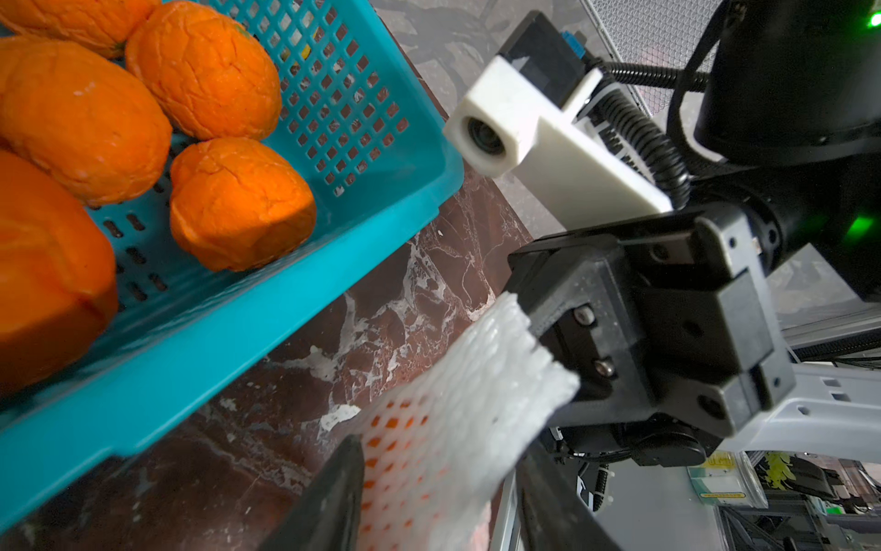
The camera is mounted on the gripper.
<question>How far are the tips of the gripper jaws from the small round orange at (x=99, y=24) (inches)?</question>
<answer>9.1 inches</answer>
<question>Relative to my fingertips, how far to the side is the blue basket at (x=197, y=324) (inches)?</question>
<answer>left 2.3 inches</answer>
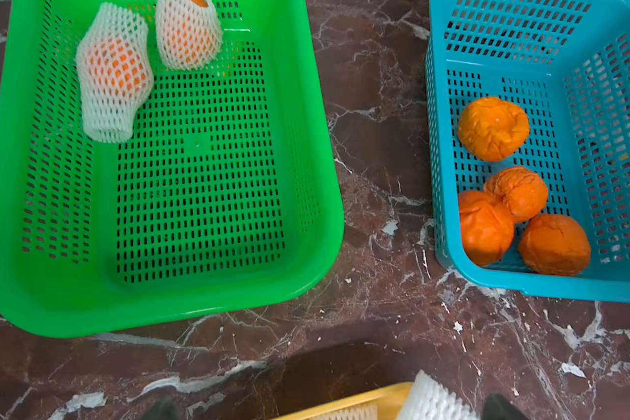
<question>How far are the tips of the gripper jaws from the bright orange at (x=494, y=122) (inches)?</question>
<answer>15.1 inches</answer>
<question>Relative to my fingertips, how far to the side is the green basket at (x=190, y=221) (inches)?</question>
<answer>left 5.8 inches</answer>
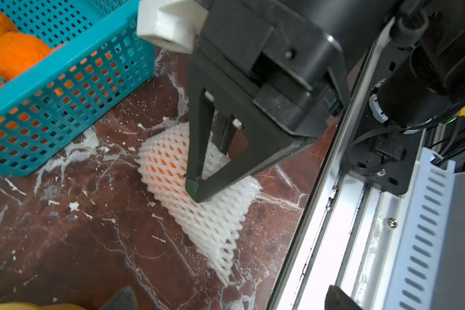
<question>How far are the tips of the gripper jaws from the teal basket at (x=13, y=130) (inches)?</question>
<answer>8.4 inches</answer>
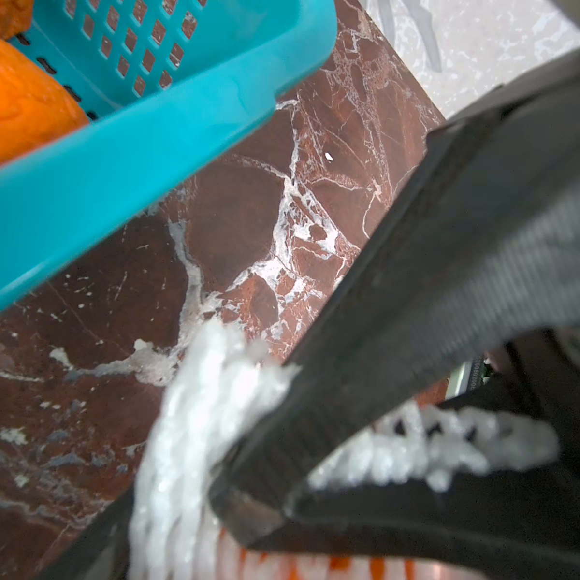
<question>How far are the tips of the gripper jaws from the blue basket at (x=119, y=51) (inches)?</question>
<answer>7.3 inches</answer>
